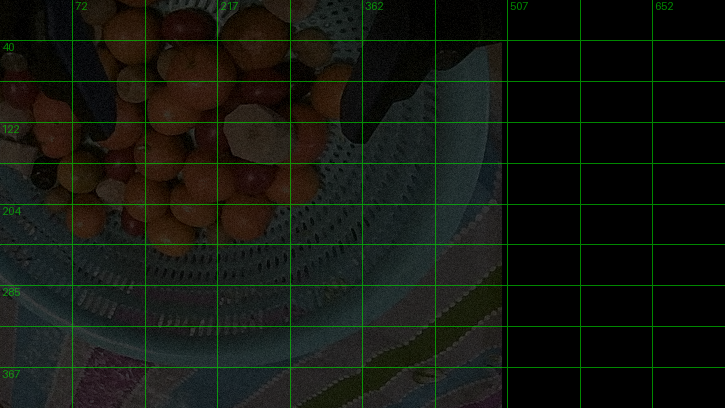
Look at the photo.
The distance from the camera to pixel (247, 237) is 11 inches.
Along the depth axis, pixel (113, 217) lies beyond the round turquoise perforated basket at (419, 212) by 5 inches.
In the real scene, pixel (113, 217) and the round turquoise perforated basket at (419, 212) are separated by 10 inches, point to point.
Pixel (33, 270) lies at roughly 10 inches from the camera.
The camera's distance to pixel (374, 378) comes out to 15 inches.
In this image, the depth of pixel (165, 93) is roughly 9 inches.
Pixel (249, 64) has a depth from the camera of 9 inches.
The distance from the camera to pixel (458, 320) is 13 inches.
